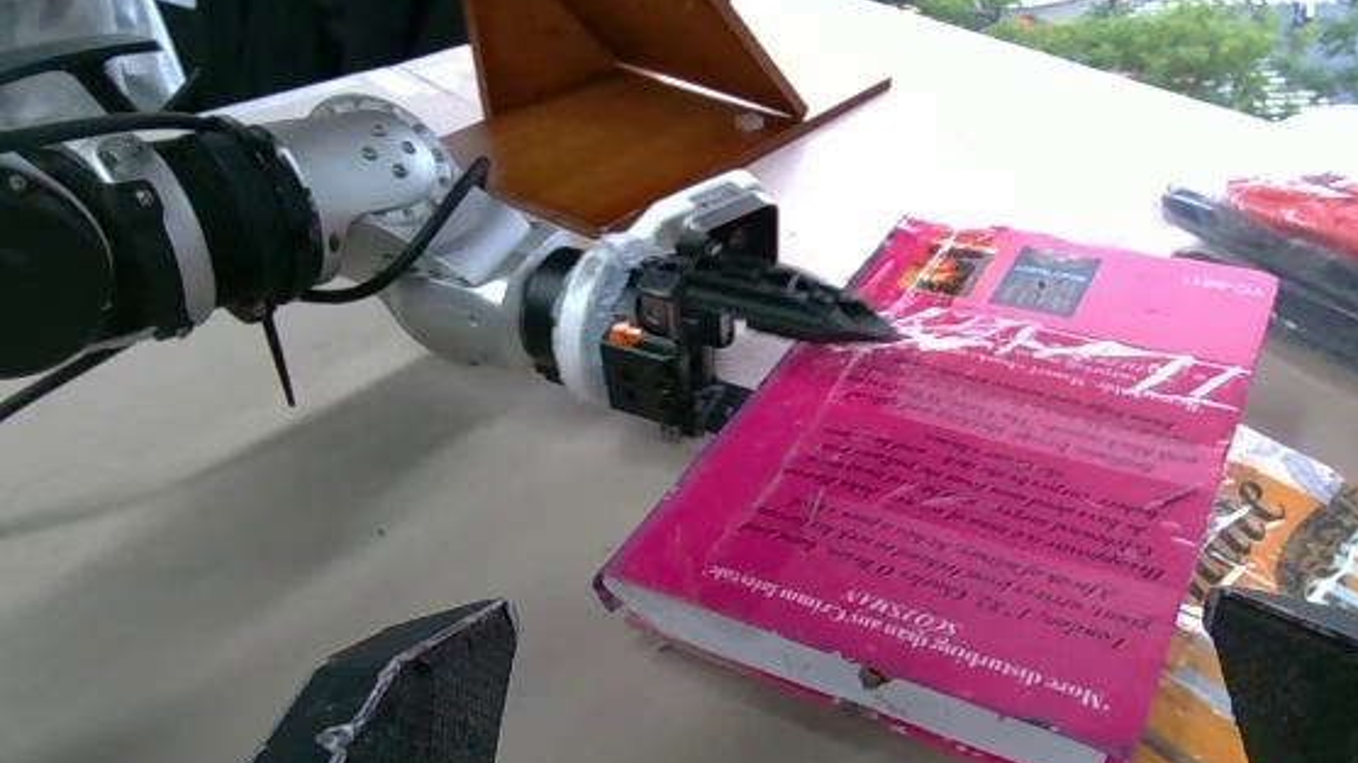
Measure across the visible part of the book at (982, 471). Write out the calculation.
Actual size ≈ 14.0 cm
Endpoints: (756, 393), (1196, 546)
Size in the image = √((1196 − 756)² + (546 − 393)²) = 466 px
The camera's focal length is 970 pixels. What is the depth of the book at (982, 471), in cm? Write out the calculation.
Depth = focal length × actual size / size in the image = 970 × 14.0 / 466 = 29.1 cm
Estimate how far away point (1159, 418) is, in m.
0.29
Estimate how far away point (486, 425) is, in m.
0.38
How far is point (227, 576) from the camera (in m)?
0.33
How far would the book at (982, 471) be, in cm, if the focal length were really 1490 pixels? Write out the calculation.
Depth = focal length × actual size / size in the image = 1490 × 14.0 / 466 = 44.8 cm
